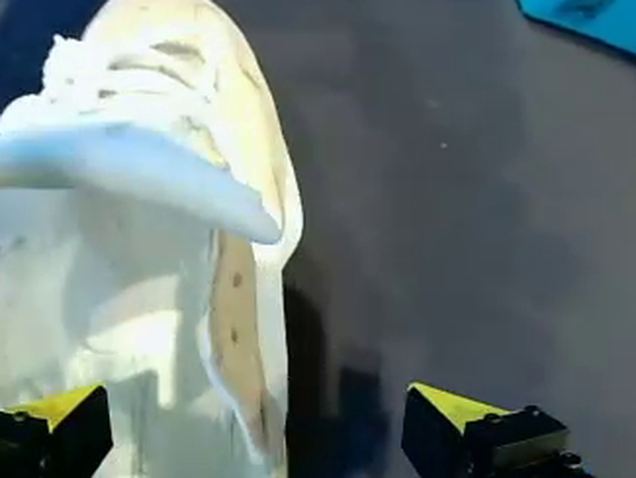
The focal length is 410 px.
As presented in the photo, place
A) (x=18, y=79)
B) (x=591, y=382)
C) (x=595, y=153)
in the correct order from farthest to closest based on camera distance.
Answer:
(x=595, y=153)
(x=591, y=382)
(x=18, y=79)

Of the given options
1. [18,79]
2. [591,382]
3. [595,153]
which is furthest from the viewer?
[595,153]

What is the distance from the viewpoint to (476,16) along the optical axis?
249 millimetres

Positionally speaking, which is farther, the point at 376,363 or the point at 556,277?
the point at 556,277

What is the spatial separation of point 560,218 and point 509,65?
0.11m

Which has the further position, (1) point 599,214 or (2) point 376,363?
(1) point 599,214

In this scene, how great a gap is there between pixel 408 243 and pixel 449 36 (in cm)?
14.5

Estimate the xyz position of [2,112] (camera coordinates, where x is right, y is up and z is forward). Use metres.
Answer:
(-0.192, 0.081, 0.192)

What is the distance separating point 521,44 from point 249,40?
0.639 ft

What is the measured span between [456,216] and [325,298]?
0.284 feet

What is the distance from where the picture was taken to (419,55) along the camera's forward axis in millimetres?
235

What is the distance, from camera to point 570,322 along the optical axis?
22.4cm

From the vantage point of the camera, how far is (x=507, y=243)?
8.83 inches

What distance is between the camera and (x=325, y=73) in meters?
0.22

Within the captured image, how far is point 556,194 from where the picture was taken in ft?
0.77

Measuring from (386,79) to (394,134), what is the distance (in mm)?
36

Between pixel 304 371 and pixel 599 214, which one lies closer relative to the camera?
pixel 304 371

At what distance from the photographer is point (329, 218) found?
0.691 ft

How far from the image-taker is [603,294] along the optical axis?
0.23 meters

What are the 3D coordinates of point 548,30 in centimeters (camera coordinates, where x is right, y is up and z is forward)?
(19.0, 16.2, 26.0)

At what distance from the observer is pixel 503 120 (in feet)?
0.78

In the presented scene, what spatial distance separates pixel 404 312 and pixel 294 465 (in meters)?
0.10

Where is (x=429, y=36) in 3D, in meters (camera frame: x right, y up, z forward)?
(0.076, 0.130, 0.239)
